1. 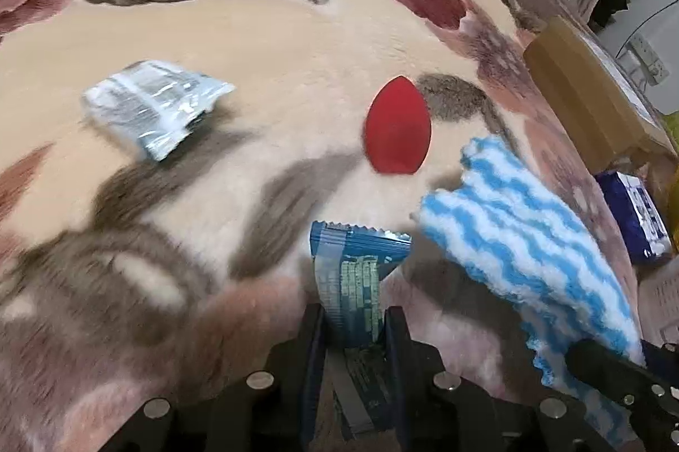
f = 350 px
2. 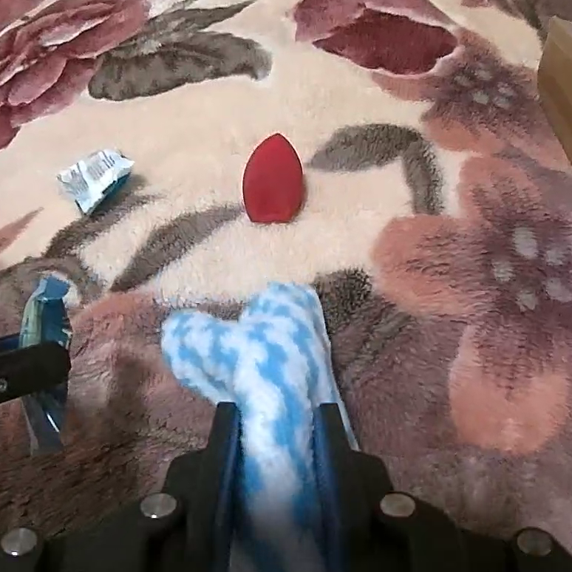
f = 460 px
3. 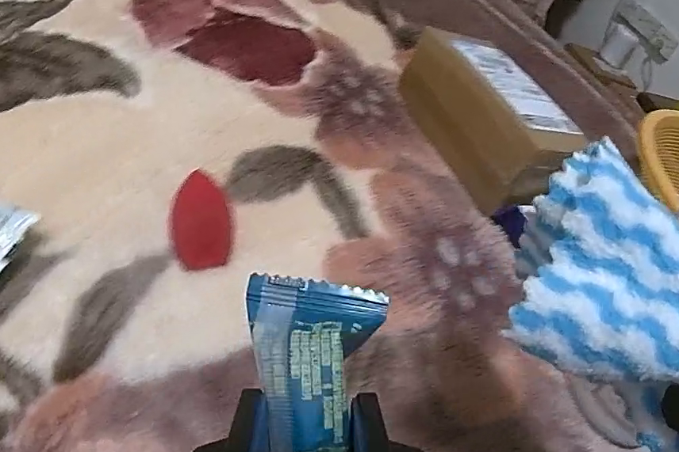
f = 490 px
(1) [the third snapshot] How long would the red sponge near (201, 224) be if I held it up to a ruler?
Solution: 60 mm.
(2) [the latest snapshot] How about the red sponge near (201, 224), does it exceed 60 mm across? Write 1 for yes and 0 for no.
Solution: 0
